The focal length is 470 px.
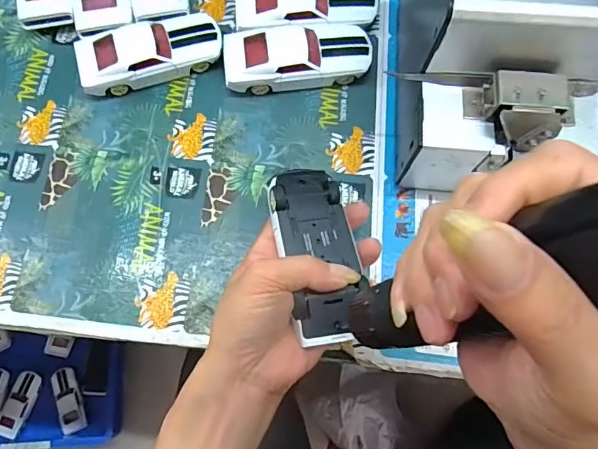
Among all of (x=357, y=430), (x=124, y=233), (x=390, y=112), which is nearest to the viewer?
(x=124, y=233)

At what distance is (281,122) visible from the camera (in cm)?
41.7

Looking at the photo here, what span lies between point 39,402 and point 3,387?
92 millimetres

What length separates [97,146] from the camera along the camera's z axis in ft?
1.320

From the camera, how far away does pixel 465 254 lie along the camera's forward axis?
0.128 metres

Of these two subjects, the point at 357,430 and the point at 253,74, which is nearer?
the point at 253,74

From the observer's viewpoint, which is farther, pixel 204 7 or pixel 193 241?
pixel 204 7

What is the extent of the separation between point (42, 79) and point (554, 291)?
0.452 metres

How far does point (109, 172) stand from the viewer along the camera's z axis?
396 mm

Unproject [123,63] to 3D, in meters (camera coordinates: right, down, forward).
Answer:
(-0.154, -0.140, 0.389)

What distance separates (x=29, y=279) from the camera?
368 millimetres

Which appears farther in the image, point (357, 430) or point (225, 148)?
point (357, 430)

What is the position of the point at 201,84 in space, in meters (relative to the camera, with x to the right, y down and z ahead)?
(-0.092, -0.131, 0.424)

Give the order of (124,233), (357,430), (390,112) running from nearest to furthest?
(124,233)
(390,112)
(357,430)

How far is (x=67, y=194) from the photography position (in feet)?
1.281

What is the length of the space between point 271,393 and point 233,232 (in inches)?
5.35

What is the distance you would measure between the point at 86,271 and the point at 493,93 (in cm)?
33.1

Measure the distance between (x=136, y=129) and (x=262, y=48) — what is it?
13.3 centimetres

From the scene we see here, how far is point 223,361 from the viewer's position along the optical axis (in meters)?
0.293

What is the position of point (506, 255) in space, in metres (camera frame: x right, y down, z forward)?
(0.053, 0.008, 0.127)

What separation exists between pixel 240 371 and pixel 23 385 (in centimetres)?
97.3

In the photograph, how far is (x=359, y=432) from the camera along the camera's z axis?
96.6 cm

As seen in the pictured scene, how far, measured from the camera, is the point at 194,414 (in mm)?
297
